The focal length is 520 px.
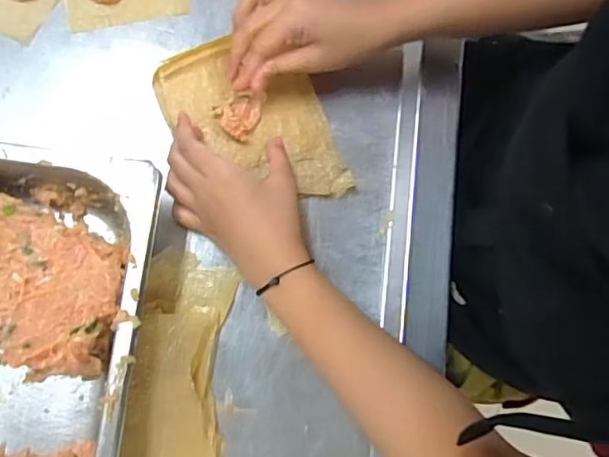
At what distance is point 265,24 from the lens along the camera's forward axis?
1.321 feet

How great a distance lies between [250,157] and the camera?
1.444 feet

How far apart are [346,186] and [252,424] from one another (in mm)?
208

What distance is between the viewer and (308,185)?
44.3cm

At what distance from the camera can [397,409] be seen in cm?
35.4

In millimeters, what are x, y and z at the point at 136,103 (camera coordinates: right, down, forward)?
(-150, -112, 442)

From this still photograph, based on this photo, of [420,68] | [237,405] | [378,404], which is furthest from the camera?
[420,68]

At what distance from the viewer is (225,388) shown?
40.9 centimetres

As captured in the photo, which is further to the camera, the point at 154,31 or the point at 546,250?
the point at 154,31

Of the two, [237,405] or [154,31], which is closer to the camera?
[237,405]

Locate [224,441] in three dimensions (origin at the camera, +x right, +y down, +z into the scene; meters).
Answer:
(-0.064, 0.166, 0.402)

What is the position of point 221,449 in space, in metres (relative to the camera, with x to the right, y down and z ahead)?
(-0.065, 0.172, 0.400)

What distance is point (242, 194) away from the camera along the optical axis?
372 millimetres

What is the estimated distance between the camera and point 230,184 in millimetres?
380

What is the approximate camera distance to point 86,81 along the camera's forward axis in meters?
0.44

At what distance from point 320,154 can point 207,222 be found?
0.12m

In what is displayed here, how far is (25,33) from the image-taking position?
17.42 inches

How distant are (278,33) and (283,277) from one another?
189 mm

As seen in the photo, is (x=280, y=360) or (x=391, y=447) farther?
(x=280, y=360)

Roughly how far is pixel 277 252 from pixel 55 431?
22.4cm

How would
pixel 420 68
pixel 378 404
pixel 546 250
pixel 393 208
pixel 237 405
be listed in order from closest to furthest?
1. pixel 546 250
2. pixel 378 404
3. pixel 237 405
4. pixel 393 208
5. pixel 420 68

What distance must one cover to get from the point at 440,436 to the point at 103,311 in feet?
0.79

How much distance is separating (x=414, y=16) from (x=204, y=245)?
0.24 meters
